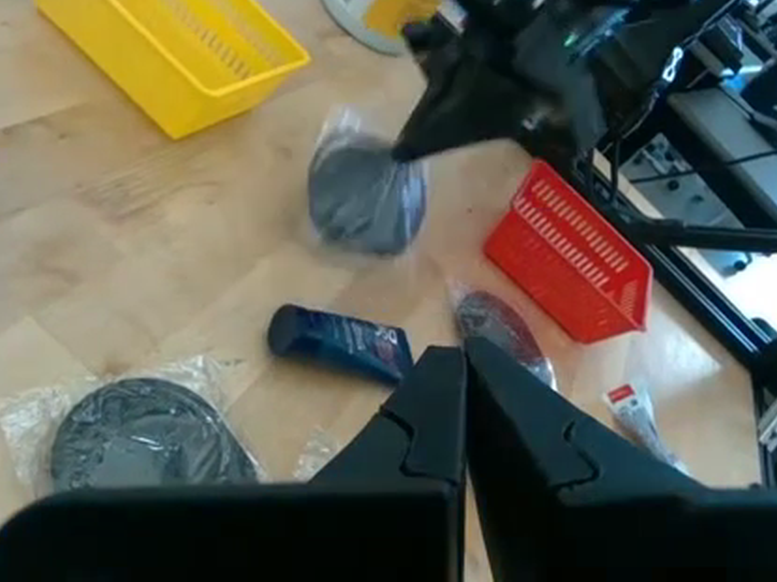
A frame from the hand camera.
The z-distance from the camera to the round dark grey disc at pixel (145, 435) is twenty-six centimetres.
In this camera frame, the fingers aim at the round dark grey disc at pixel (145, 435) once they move down.
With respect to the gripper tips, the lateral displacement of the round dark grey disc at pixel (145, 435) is twelve centimetres left.
